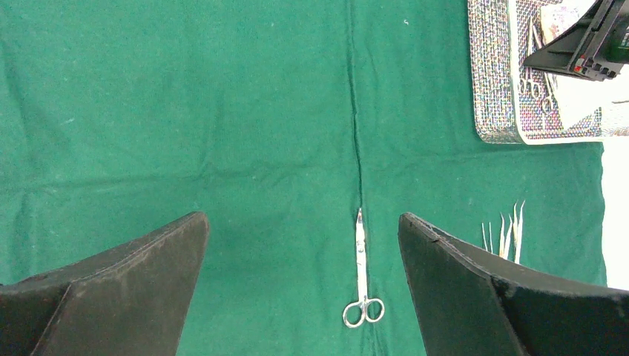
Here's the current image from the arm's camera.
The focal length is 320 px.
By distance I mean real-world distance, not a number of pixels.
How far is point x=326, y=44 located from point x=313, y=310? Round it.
about 0.29m

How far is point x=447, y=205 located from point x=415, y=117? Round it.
about 0.13m

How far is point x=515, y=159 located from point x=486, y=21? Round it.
about 0.21m

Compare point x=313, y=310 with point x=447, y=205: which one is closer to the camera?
point x=313, y=310

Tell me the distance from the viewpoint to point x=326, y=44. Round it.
about 0.35m

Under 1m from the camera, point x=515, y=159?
yep

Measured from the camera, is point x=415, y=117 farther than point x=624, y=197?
nope

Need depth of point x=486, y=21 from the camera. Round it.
about 0.42m

